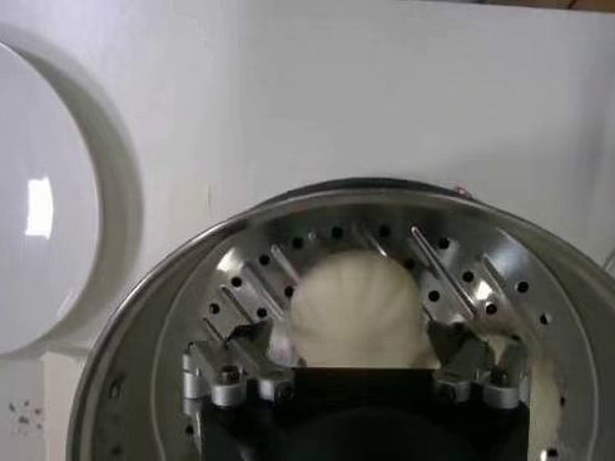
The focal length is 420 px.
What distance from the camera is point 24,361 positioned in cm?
44.3

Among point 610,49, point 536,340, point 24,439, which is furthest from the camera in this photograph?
point 24,439

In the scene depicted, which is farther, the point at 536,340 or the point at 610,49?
the point at 610,49

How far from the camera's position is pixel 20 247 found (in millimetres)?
420

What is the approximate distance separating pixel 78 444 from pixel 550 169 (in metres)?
0.405

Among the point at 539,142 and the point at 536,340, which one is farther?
the point at 539,142

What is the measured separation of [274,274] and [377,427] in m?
0.150

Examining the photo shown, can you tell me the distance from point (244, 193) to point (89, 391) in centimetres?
22.6

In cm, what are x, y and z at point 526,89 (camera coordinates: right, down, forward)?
(19.6, -12.6, 36.1)

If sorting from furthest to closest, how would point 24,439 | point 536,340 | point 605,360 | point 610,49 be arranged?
point 24,439, point 610,49, point 536,340, point 605,360

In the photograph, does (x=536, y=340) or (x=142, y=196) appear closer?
(x=536, y=340)

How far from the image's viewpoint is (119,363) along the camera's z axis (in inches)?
8.75

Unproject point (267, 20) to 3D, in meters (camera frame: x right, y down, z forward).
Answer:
(-0.035, -0.185, 0.371)

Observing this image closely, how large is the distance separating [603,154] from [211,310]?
36.5 centimetres

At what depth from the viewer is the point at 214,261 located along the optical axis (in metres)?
0.249

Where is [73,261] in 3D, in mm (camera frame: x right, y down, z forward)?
(-225, 30, 410)

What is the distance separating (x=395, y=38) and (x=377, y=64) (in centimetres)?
2.7

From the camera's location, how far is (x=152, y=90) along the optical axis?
38.8cm

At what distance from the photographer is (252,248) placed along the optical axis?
0.256m

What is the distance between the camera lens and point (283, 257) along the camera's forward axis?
266mm

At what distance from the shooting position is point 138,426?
10.31 inches

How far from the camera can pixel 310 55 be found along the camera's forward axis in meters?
0.372
